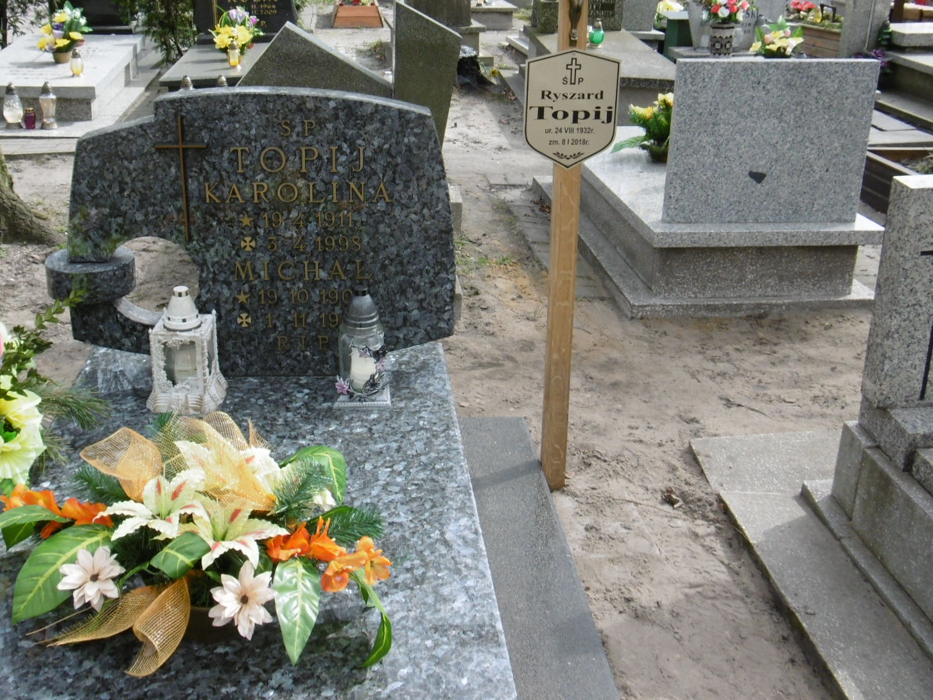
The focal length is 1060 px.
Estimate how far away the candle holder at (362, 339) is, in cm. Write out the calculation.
Endpoints: (359, 285), (364, 406)
Physical size ≈ 30.3 cm
Apparent size = √((364 − 359)² + (406 − 285)²) = 121 px
Depth = focal length × physical size / apparent size = 1060 × 30.3 / 121 = 265.4 cm
